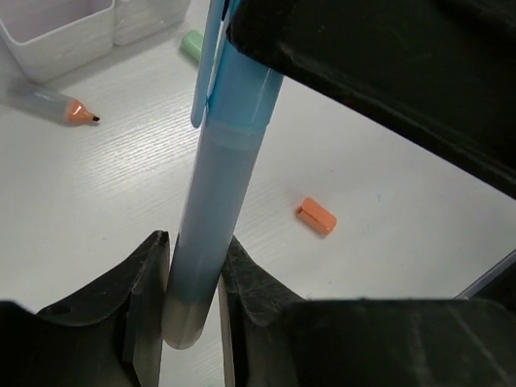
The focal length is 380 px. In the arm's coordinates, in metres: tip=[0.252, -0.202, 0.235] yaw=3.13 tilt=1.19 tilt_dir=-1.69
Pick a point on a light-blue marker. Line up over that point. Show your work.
Light-blue marker: pixel (238, 98)
Going straight down, the gripper lands at: (192, 237)
Gap right in the image ~ -0.004 m
Gap up in the image ~ 0.018 m
Image right, in the arm's axes = (cos(yaw), sin(yaw)) = (cos(3.13), sin(3.13)) = (-1.000, 0.012)
Image up, in the arm's axes = (-sin(yaw), cos(yaw)) = (-0.012, -1.000)
Move = gap right * image right + gap up * image up = -0.004 * (-1.000, 0.012) + 0.018 * (-0.012, -1.000) = (0.004, -0.018) m
New position = tip + move = (0.252, -0.202) + (0.004, -0.018) = (0.256, -0.220) m
Distance to move = sqrt(0.004**2 + (-0.018)**2) = 0.018 m
Already lined up (within 0.02 m)? 0.018 < 0.02, so yes
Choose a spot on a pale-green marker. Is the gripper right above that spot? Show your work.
Pale-green marker: pixel (192, 40)
Going straight down, the gripper lands at: (192, 237)
Gap right in the image ~ 0.038 m
Gap up in the image ~ 0.242 m
Image right, in the arm's axes = (cos(yaw), sin(yaw)) = (cos(3.13), sin(3.13)) = (-1.000, 0.012)
Image up, in the arm's axes = (-sin(yaw), cos(yaw)) = (-0.012, -1.000)
Move = gap right * image right + gap up * image up = 0.038 * (-1.000, 0.012) + 0.242 * (-0.012, -1.000) = (-0.041, -0.242) m
New position = tip + move = (0.252, -0.202) + (-0.041, -0.242) = (0.211, -0.444) m
Distance to move = sqrt((-0.041)**2 + (-0.242)**2) = 0.245 m
Lined up (within 0.02 m)? 0.245 >= 0.02, so no
